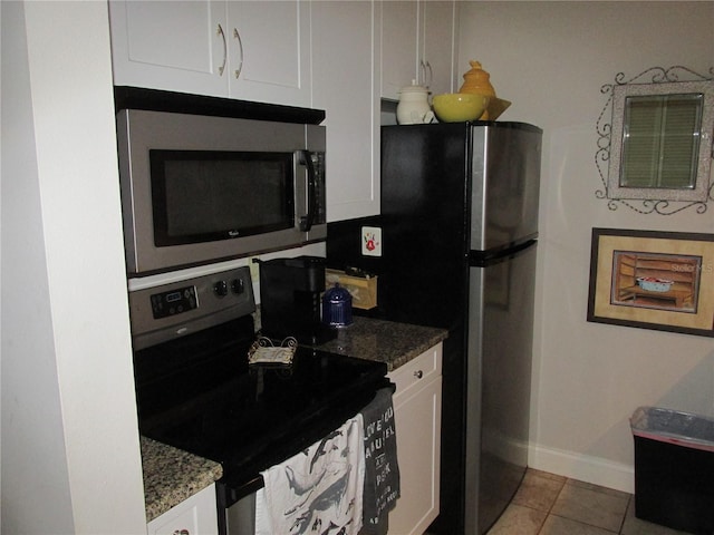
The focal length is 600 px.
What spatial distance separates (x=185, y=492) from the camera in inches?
47.6

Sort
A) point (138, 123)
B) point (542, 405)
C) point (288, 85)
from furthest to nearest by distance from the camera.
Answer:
point (542, 405) > point (288, 85) > point (138, 123)

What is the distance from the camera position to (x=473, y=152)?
2.15 m

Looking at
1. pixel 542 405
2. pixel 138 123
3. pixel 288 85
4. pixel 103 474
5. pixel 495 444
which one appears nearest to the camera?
pixel 103 474

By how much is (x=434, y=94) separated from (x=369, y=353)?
1.24 meters

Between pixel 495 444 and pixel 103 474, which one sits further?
pixel 495 444

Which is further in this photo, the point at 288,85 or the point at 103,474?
the point at 288,85

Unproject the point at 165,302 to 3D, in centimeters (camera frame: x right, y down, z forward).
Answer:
(-57, 10, 180)

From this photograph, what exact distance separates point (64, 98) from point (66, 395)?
418mm

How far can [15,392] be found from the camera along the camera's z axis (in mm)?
972

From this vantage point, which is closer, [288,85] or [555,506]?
[288,85]

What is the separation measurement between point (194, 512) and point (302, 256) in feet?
3.55

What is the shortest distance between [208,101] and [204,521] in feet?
3.13

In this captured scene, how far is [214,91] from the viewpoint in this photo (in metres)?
1.53

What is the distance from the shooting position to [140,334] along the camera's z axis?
1.72 m

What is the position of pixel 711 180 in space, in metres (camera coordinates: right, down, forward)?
(1.44, -0.36, 2.45)

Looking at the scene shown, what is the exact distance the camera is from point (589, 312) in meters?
2.79

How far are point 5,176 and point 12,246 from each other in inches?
4.1

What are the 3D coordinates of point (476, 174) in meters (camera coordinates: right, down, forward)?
(0.43, -0.33, 2.16)

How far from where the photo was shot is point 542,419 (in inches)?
118

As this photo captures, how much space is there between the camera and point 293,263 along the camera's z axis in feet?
6.72

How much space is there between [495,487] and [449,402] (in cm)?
47

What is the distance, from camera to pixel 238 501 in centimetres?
132
